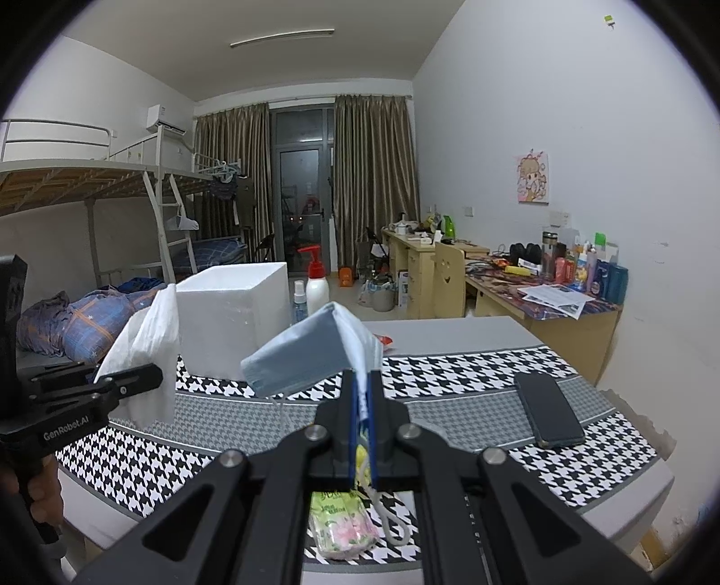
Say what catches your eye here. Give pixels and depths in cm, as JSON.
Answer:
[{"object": "blue face mask", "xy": [311, 356], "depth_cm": 17.7}, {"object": "foam box", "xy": [234, 315], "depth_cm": 37.4}]

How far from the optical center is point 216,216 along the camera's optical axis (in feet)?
11.733

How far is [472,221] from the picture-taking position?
84.50 inches

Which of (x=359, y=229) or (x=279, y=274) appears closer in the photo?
(x=279, y=274)

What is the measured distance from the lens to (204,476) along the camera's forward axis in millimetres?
55

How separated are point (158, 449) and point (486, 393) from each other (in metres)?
0.478

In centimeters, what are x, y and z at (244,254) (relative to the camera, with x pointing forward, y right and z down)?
(360.4, -163.8, -73.5)

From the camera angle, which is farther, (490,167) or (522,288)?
(490,167)

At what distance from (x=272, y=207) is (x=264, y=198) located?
7.84 inches

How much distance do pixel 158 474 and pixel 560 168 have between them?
5.670ft

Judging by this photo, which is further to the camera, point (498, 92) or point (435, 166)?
point (435, 166)

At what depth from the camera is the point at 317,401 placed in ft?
1.249

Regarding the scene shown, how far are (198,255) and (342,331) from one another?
3597 mm

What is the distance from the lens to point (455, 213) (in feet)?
8.122

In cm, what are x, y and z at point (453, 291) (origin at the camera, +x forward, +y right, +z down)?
(121.7, 42.8, -6.8)

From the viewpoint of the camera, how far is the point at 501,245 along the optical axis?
5.181 feet

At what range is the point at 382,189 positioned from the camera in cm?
365.1

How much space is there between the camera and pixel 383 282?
2.734 meters
